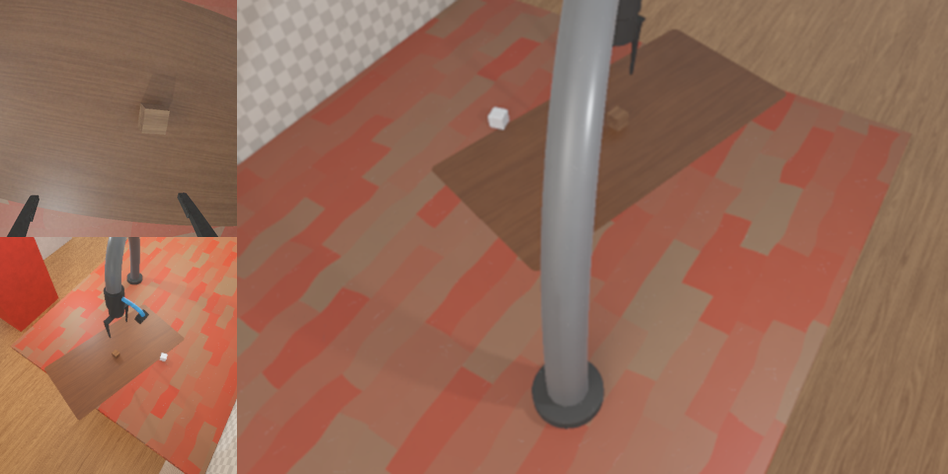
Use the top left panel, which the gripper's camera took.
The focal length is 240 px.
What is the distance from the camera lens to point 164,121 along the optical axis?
0.794 ft

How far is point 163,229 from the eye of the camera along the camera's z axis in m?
0.32

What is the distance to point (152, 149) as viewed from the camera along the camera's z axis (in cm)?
27.9

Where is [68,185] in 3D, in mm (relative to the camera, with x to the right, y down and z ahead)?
(-62, 84, 283)

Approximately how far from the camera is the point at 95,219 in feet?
0.99

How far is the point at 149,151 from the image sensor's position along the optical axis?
279 millimetres

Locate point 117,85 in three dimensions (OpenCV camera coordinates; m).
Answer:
(-0.001, -0.036, 0.253)

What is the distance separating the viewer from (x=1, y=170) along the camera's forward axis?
0.884 ft

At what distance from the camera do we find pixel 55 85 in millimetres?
247

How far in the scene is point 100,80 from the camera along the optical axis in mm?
250

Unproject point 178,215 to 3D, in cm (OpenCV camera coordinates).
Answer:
(8.8, 13.8, 31.3)

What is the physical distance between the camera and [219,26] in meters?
0.24
